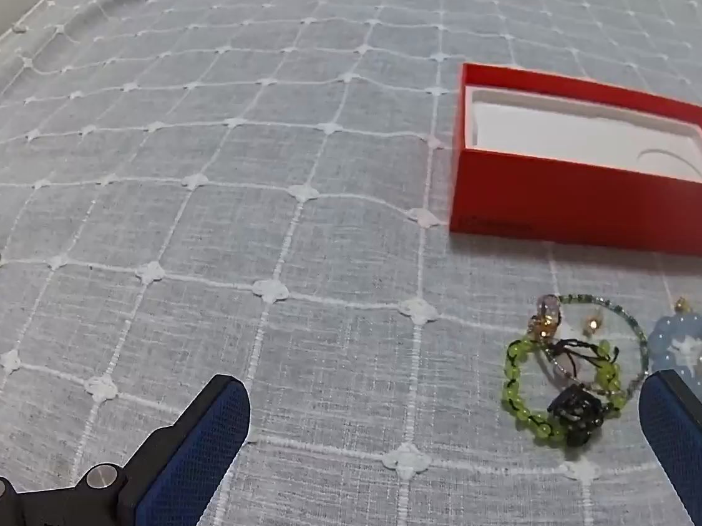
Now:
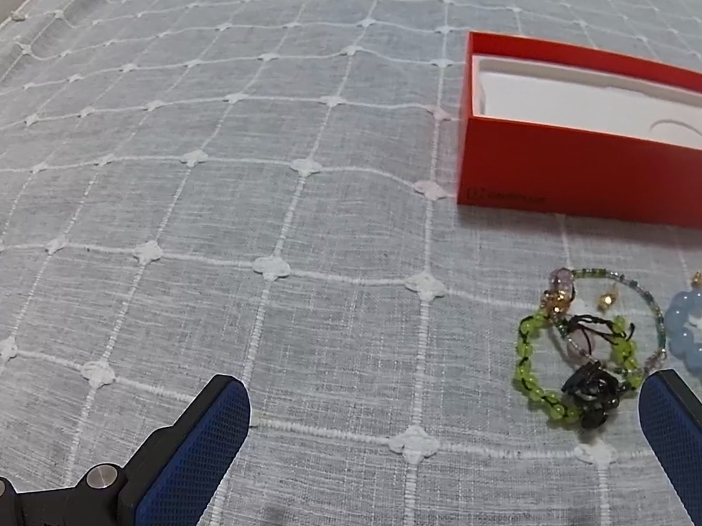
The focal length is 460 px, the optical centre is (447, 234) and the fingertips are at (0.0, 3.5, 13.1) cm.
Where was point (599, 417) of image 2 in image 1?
[583, 436]
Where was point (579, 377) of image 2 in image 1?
[564, 398]
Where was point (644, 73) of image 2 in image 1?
[633, 103]
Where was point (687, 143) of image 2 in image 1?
[673, 173]
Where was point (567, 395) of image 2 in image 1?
[553, 415]
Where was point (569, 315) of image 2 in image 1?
[556, 339]
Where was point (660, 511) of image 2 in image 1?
[643, 525]
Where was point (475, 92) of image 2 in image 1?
[468, 124]
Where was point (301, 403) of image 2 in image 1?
[298, 420]
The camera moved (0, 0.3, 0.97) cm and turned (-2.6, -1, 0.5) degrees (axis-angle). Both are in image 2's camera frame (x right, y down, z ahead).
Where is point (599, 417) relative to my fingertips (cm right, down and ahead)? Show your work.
In image 1: (583, 436)
Lens distortion: too large to triangulate
Depth by eye ≈ 16.2 cm
Right of the camera ≈ 5.9 cm
Down from the camera ≈ 7.1 cm
Offset = (right, down, depth) − fingertips = (5.9, 7.1, 16.2) − (0.0, 3.5, 13.1) = (5.9, 3.6, 3.1) cm
Would the fingertips close on that exact spot? no
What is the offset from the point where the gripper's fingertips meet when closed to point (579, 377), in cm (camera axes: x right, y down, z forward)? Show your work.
In image 1: (564, 398)
Lens distortion: small
With the camera's turn undone = (564, 398) rotated by (2.6, 1, -0.5) degrees = (572, 374)
Shift in x = 572 − 579 = -7 px, too small to triangulate
Depth by eye ≈ 16.9 cm
Right of the camera ≈ 5.2 cm
Down from the camera ≈ 5.6 cm
Offset = (right, down, depth) − fingertips = (5.2, 5.6, 16.9) − (0.0, 3.5, 13.1) = (5.2, 2.1, 3.8) cm
Would the fingertips close on that exact spot? no
